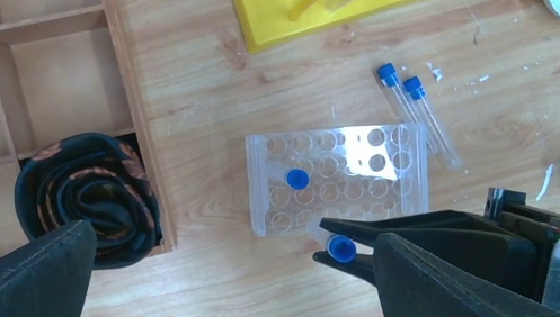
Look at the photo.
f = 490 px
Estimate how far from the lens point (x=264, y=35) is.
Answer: 370 mm.
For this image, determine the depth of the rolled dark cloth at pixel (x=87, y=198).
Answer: 308 mm.
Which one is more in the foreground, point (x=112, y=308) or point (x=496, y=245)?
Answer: Point (x=496, y=245).
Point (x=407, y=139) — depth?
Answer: 392 mm.
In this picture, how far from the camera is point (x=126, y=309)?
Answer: 374 mm.
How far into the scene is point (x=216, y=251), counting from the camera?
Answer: 386 mm.
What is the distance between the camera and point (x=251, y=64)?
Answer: 384 mm.
